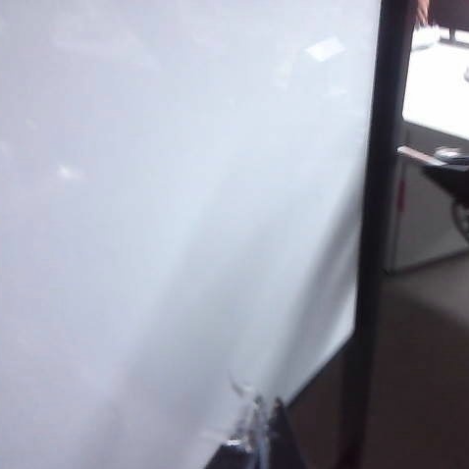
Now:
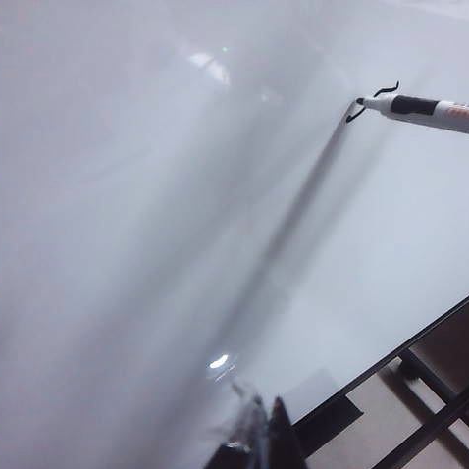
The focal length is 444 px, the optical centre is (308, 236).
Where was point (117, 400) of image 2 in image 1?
out of view
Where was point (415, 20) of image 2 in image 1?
[177, 67]
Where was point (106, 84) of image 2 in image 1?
out of view
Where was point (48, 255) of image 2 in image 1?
out of view
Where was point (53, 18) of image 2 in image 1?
out of view
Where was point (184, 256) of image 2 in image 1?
out of view
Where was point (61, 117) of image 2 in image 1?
out of view
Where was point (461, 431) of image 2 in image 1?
out of view
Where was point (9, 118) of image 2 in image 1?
out of view
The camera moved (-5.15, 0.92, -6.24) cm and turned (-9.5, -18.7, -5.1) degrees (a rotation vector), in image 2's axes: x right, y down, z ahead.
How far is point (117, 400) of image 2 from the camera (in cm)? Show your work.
In image 1: out of view, so can't triangulate
Depth by eye ≈ 31.1 cm
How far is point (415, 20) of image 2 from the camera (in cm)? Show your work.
In image 1: (177, 67)
Lens distortion: small
Without the rotation = (177, 67) rotated by (9.5, 18.7, 5.1) degrees = (341, -21)
Parallax in x = 341 − 415 = -74 px
Pixels from centre = 341 − 308 = 33 px
Depth = (focal length × move right − pixels from centre × move ahead) / parallax = (444 × (-5.15) − 33 × (-6.24)) / (-74) = (-2286.6 − (-205.92)) / (-74) = -2080.68 / (-74) = 28.1 cm
